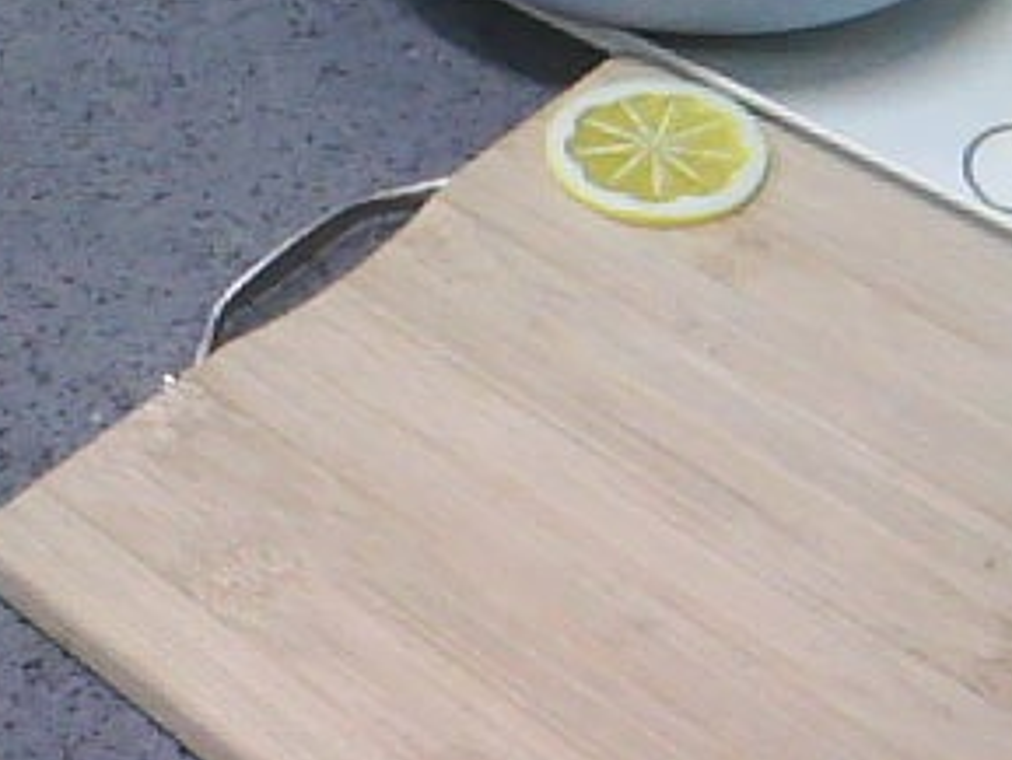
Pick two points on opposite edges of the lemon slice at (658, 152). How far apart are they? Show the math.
Actual size: about 5.8 cm
Edge pixels: (548, 152), (768, 152)
Size in the image = 768 - 548 = 220 px
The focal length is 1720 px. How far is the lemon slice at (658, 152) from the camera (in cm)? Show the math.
Distance = focal length * actual size / size in the image = 1720 * 5.8 / 220 = 45.3 cm
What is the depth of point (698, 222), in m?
0.439
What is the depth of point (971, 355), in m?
0.413
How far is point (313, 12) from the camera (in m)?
0.522
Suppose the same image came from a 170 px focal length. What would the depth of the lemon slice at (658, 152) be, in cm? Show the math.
Distance = focal length * actual size / size in the image = 170 * 5.8 / 220 = 4.5 cm
